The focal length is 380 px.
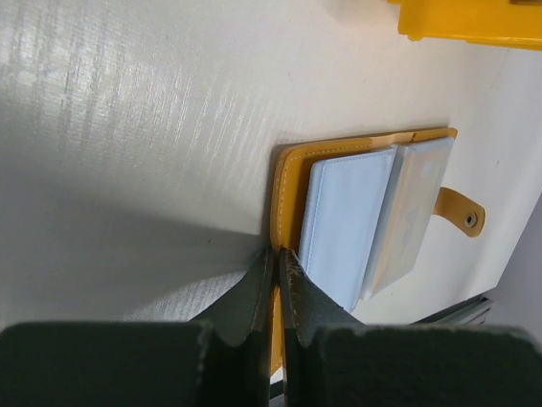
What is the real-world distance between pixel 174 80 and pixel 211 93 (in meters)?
0.012

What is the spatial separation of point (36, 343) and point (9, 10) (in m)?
0.071

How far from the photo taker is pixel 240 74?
11.3cm

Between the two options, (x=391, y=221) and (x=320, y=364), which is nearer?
(x=320, y=364)

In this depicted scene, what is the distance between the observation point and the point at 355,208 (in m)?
0.176

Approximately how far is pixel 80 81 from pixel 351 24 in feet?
0.327

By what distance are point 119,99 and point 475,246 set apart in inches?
17.67

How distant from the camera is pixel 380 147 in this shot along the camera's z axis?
0.594ft

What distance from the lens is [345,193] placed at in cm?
16.5

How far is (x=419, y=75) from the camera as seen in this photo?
0.189 m

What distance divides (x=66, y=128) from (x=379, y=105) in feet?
0.439

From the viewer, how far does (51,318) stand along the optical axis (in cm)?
9.9

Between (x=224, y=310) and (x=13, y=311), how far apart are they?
0.055 m

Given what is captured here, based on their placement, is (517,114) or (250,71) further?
(517,114)

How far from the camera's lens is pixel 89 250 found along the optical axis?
3.92 inches

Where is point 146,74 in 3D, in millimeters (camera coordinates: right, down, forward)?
(-31, -32, 93)

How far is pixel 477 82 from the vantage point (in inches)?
9.76

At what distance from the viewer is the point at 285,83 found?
12.7 cm

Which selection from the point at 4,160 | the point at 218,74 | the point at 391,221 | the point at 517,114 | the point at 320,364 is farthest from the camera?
the point at 517,114

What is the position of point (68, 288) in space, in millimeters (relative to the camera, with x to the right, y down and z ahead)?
(-55, 23, 99)

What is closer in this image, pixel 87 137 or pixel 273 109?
pixel 87 137

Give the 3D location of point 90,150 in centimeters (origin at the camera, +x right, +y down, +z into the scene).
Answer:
(-4.4, -1.3, 9.1)

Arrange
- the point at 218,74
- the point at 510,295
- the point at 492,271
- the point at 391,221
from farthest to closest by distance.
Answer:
1. the point at 510,295
2. the point at 492,271
3. the point at 391,221
4. the point at 218,74
